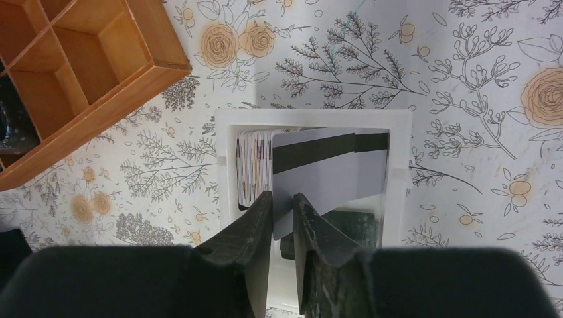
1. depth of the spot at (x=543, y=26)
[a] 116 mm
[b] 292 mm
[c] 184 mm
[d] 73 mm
[c]
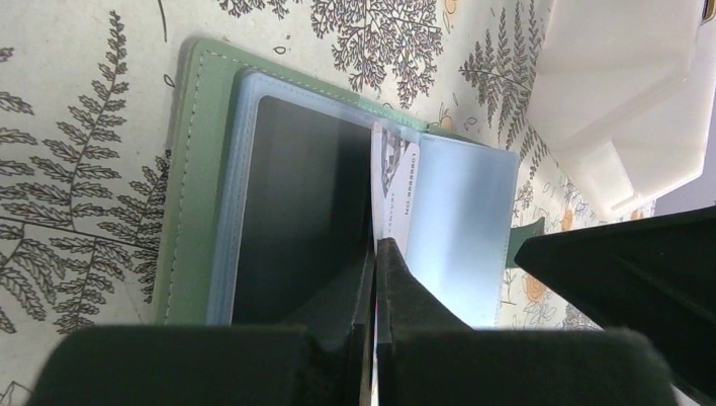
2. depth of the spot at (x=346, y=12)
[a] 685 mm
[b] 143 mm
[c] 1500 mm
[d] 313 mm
[b]
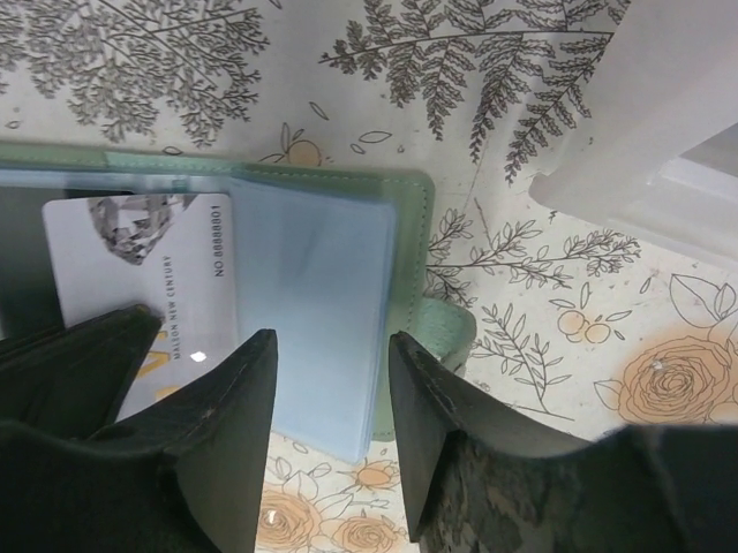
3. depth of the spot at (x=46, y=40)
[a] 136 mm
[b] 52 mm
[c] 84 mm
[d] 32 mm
[a]
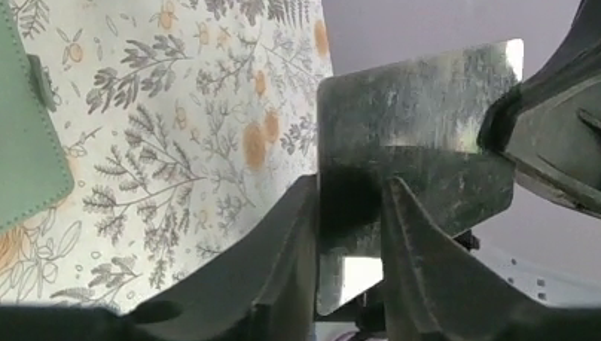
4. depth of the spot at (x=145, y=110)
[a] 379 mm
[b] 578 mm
[a]
